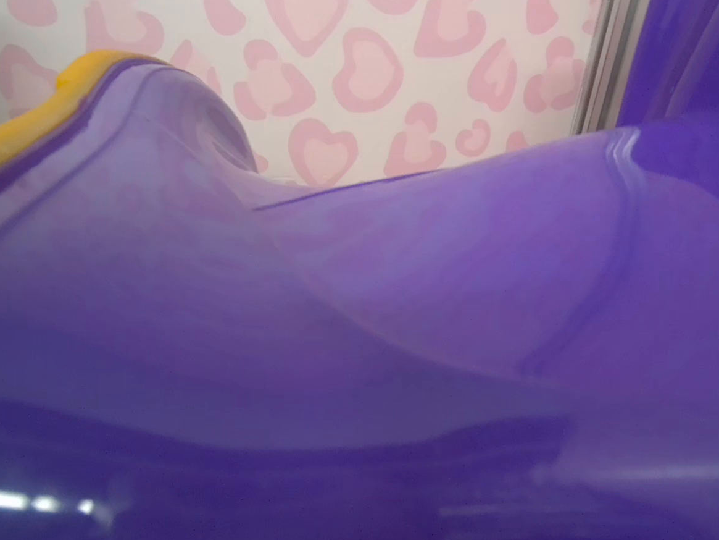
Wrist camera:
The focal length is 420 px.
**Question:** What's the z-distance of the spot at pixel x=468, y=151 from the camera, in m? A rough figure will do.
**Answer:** Roughly 0.47 metres.

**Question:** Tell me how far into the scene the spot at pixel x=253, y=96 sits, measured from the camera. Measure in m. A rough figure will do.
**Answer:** Roughly 0.43 metres.

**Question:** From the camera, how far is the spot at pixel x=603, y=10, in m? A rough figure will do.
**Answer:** Depth: 0.39 metres.

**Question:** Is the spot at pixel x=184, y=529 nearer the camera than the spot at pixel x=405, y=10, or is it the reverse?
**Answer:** The spot at pixel x=184, y=529 sits closer.

